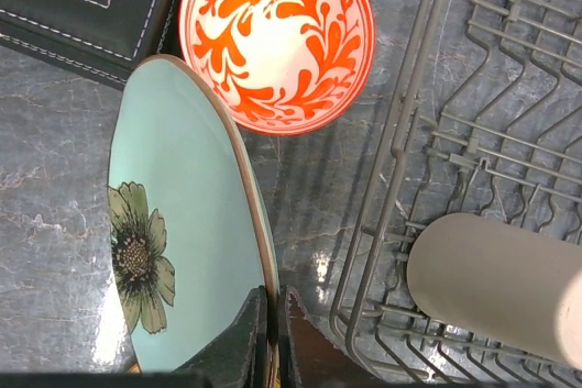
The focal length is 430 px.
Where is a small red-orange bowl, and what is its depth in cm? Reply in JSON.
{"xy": [281, 45], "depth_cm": 29.0}
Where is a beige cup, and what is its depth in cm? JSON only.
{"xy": [530, 290], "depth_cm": 22.7}
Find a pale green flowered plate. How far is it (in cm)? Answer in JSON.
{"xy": [190, 230], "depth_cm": 18.2}
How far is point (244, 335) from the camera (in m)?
0.10
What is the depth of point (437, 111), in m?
0.33
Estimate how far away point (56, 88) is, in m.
0.28
